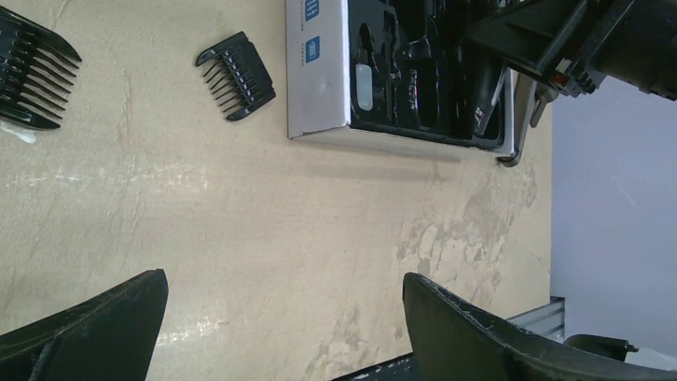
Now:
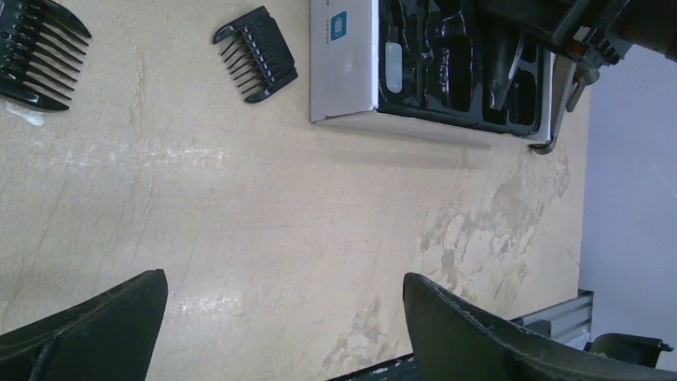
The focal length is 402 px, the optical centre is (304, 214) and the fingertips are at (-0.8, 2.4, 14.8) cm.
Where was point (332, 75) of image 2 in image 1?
[307, 94]
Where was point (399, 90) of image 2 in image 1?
[370, 107]
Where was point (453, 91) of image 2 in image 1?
[422, 109]
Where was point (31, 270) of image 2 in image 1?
[22, 280]
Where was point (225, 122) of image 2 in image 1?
[208, 139]
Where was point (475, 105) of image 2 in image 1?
[441, 122]
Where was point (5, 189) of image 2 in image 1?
out of view
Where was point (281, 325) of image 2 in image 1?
[264, 333]
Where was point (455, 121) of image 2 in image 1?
[424, 136]
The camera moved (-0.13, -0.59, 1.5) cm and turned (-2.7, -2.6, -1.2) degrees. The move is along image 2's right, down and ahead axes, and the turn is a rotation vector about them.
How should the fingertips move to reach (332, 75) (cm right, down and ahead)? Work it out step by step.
Match in image 1: (307, 94)
Lens distortion: small
Without the rotation = (307, 94) rotated by (2.7, 2.6, 1.2) degrees = (328, 73)
Shift in x = 328 - 332 = -4 px, too small to triangulate
Depth by eye ≈ 26.8 cm
Right of the camera = (x - centre x) * depth / focal length = (332 - 304) * 26.8 / 402 = 1.9 cm
Down from the camera = (y - centre y) * depth / focal length = (75 - 214) * 26.8 / 402 = -9.3 cm
Offset = (right, down, depth) - fingertips = (1.9, -9.3, 26.8) - (-0.8, 2.4, 14.8) = (2.7, -11.7, 12.0) cm
Between the fingers? no
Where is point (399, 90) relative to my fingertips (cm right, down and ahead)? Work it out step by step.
Match in image 1: (370, 107)
Lens distortion: small
Without the rotation = (370, 107) rotated by (2.7, 2.6, 1.2) degrees = (392, 87)
Shift in x = 392 - 399 = -7 px, too small to triangulate
Depth by eye ≈ 27.0 cm
Right of the camera = (x - centre x) * depth / focal length = (399 - 304) * 27.0 / 402 = 6.4 cm
Down from the camera = (y - centre y) * depth / focal length = (90 - 214) * 27.0 / 402 = -8.3 cm
Offset = (right, down, depth) - fingertips = (6.4, -8.3, 27.0) - (-0.8, 2.4, 14.8) = (7.2, -10.7, 12.2) cm
Between the fingers? no
